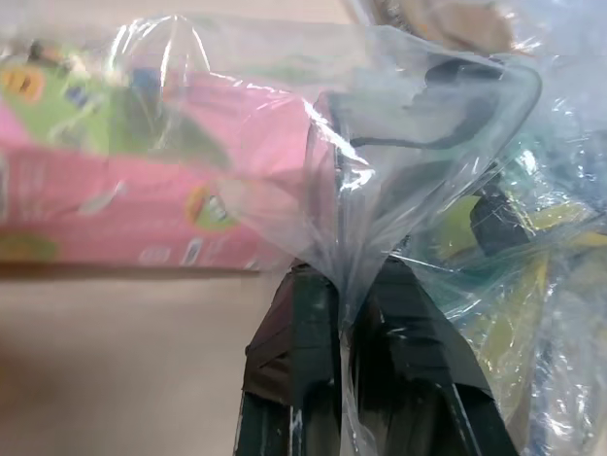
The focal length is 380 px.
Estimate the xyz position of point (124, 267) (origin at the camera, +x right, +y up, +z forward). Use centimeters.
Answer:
(-7.2, -1.6, 15.5)

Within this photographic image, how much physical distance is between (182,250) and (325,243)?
8.6 centimetres

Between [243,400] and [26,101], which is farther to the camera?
[26,101]

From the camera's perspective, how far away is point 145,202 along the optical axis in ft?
0.409

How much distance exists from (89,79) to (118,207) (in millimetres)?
41

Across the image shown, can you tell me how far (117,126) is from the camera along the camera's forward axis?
0.118m

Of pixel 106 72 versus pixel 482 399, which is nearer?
pixel 482 399

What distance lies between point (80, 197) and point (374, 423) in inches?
4.10

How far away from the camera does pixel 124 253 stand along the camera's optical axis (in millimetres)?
140

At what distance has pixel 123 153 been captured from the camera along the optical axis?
116 mm

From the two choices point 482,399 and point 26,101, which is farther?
point 26,101

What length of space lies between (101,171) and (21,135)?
0.84 inches

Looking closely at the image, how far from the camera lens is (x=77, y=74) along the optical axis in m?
0.119

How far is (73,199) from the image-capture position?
11.6 centimetres

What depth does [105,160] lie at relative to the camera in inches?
4.46

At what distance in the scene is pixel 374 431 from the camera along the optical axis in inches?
2.58

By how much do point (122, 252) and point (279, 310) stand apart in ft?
0.306

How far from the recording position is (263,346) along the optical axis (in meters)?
0.065

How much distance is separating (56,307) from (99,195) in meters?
0.051

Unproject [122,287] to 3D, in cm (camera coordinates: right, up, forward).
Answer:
(-7.2, -2.4, 15.2)

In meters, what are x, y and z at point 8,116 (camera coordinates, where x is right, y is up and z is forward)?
(-0.080, 0.030, 0.102)
